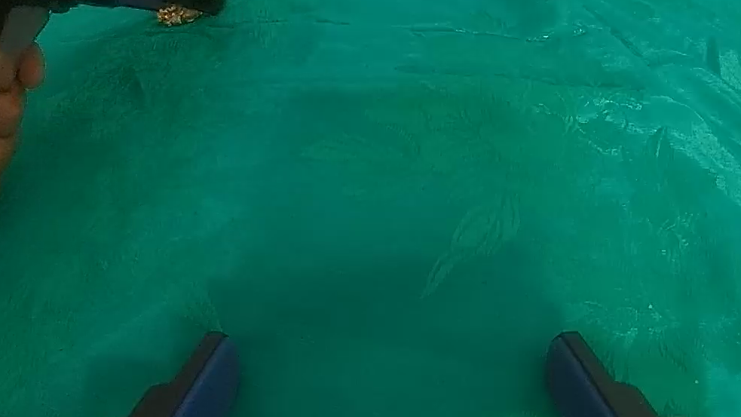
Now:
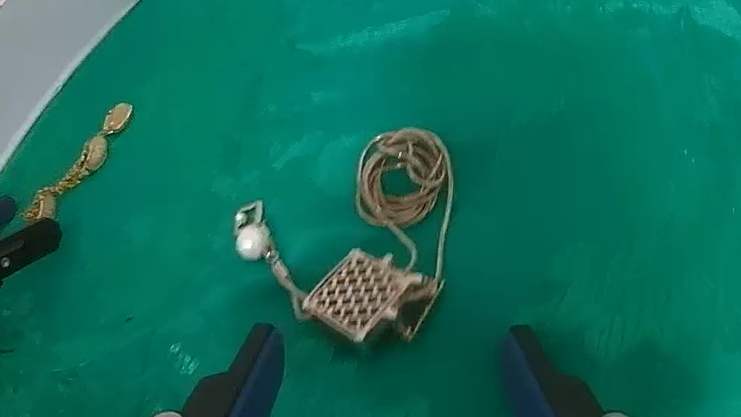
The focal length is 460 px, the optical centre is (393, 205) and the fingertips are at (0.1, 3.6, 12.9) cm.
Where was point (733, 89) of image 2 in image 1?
[706, 232]
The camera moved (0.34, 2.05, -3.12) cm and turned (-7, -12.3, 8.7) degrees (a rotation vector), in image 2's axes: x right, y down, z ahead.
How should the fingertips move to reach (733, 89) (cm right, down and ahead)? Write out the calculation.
In image 1: (706, 232)
Lens distortion: too large to triangulate
Estimated depth ≈ 13.7 cm
Right of the camera ≈ 13.1 cm
Down from the camera ≈ -4.5 cm
From the fingertips = (right, down, depth) - fingertips = (13.1, -4.5, 13.7) - (0.1, 3.6, 12.9) = (13.0, -8.1, 0.8) cm
Would closing now pinch that exact spot? no
